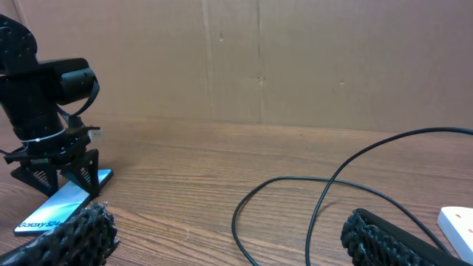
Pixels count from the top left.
- side offset the white plug block at (455, 216): 27 cm right
- fingertips to the white plug block at (455, 216) along approach axis: 15 cm
